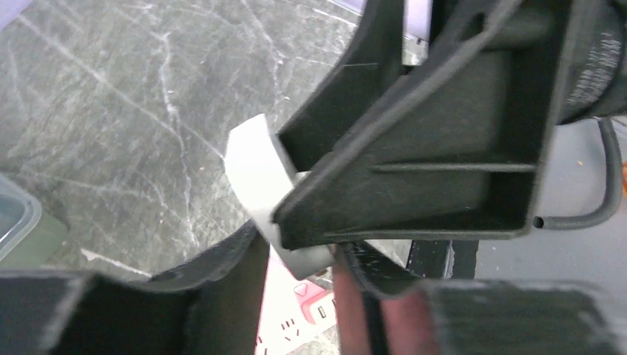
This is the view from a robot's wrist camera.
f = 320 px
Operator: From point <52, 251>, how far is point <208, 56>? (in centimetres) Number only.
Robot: 36.5
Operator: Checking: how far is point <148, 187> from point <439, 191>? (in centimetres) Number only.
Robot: 43.9
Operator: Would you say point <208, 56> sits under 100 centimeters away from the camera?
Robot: yes
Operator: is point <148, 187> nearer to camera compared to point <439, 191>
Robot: no
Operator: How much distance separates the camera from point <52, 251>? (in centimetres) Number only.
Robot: 39.1
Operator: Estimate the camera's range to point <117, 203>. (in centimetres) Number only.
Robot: 43.2
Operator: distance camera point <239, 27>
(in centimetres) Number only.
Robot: 57.7
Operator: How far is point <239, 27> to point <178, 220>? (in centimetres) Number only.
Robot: 36.3
